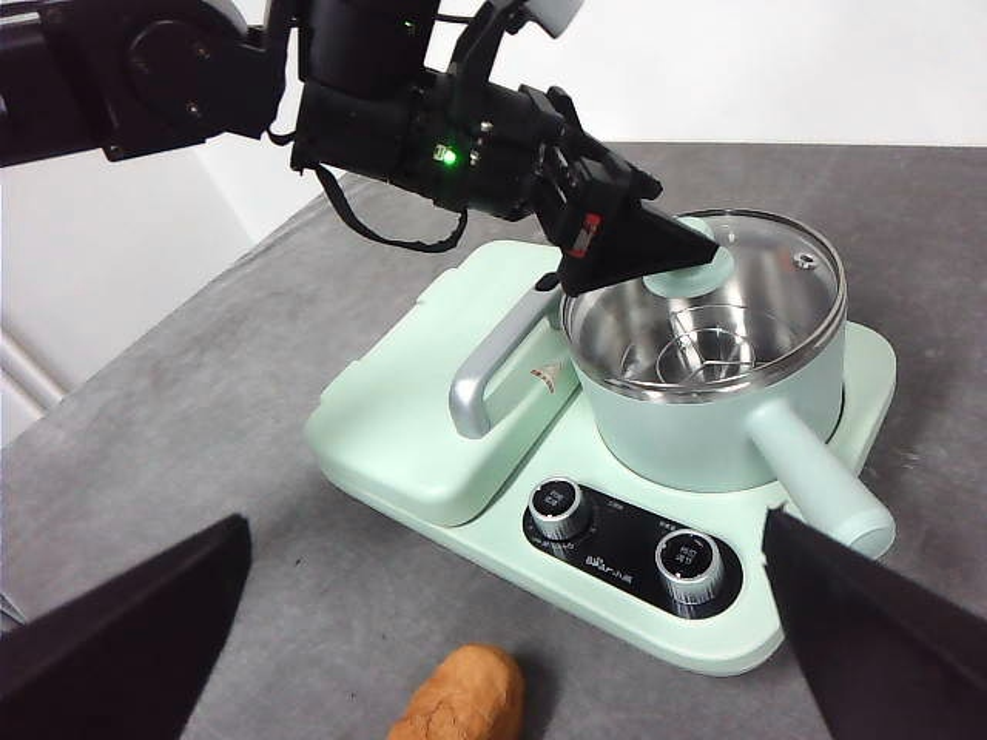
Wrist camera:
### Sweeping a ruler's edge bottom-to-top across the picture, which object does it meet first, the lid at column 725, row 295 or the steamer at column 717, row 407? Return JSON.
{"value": "the steamer"}

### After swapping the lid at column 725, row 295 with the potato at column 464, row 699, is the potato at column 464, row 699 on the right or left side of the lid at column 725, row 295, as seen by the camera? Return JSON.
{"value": "right"}

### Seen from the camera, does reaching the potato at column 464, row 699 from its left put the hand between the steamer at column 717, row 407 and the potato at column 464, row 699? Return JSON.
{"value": "no"}

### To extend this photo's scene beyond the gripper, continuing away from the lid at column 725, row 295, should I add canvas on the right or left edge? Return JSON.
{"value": "left"}

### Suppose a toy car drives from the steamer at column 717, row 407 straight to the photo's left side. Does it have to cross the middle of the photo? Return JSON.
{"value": "yes"}

